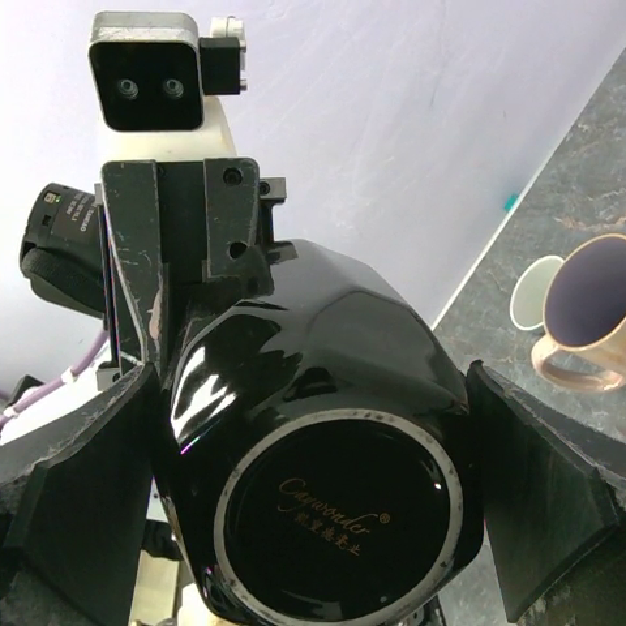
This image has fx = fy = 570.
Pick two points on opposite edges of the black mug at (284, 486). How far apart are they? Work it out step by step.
Actual size ≈ 6.9 cm
Endpoints: (192, 568), (441, 348)
Size in the image = √((441 - 192)² + (568 - 348)²) = 332 px
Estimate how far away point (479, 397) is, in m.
0.12
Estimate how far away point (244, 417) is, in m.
0.10
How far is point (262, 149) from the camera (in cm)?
72.5
